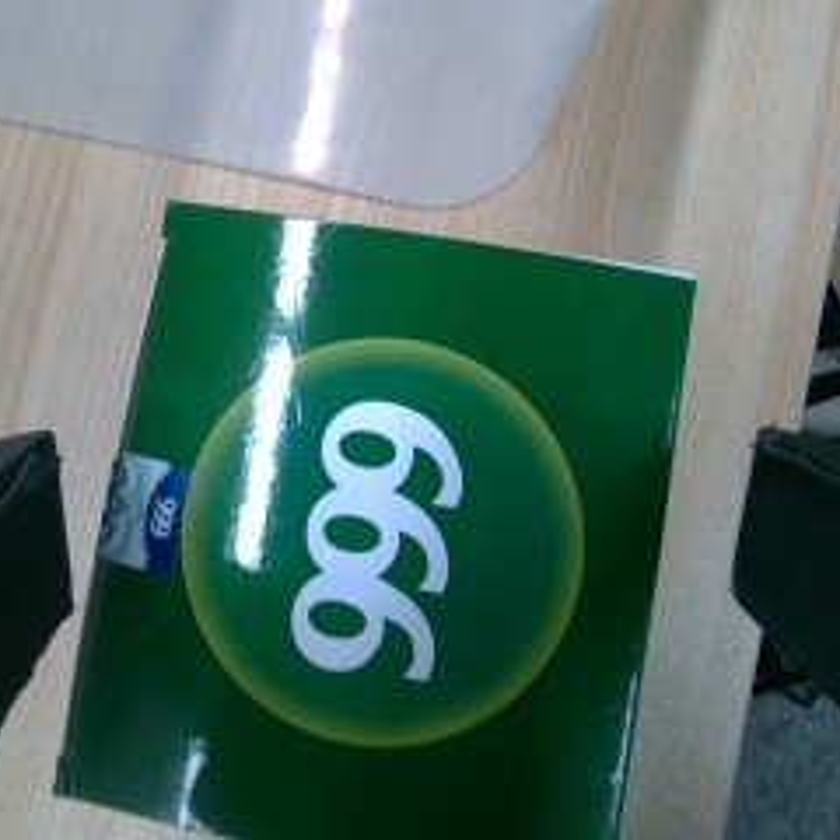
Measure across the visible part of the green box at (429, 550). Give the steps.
Real span ≈ 7.5 cm
Endpoints: (111, 504), (652, 583)
Span in pixels = √((652 − 111)² + (583 − 504)²) = 547 px
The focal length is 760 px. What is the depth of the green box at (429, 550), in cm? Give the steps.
Distance from the camera = focal length × real span / span in pixels = 760 × 7.5 / 547 = 10.4 cm
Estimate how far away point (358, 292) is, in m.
0.108
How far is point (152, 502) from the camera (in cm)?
10.7
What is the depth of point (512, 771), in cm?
10.0
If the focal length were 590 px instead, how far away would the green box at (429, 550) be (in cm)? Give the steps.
Distance from the camera = focal length × real span / span in pixels = 590 × 7.5 / 547 = 8.1 cm
